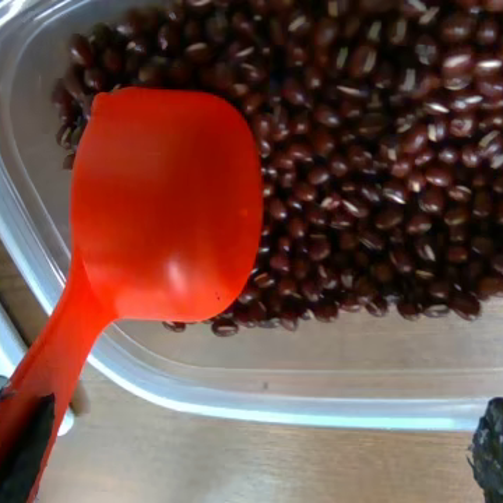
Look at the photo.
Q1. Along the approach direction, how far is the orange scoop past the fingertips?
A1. 0.8 inches

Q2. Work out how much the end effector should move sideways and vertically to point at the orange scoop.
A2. 0.8 inches left / 1.8 inches up

